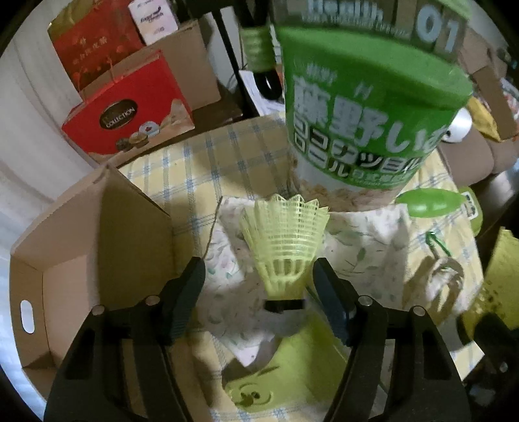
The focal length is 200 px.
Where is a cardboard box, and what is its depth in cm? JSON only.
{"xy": [101, 245], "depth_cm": 8.9}
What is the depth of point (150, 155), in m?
0.234
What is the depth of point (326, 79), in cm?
5.5
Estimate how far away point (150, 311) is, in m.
0.065
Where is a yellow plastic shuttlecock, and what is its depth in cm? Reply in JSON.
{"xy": [283, 232], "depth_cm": 11.8}
